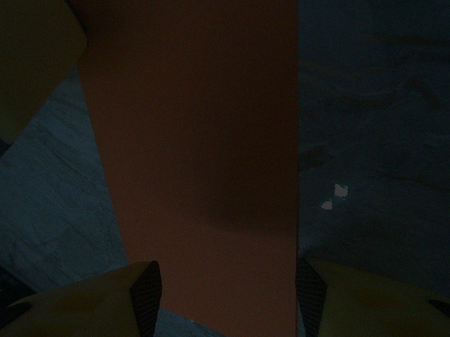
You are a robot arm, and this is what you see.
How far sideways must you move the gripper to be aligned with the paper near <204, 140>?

Roughly 8 mm left for the paper near <204, 140>.

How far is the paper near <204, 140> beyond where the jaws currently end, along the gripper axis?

About 20 mm along the axis.

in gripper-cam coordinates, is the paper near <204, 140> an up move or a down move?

Up, in its own frame.

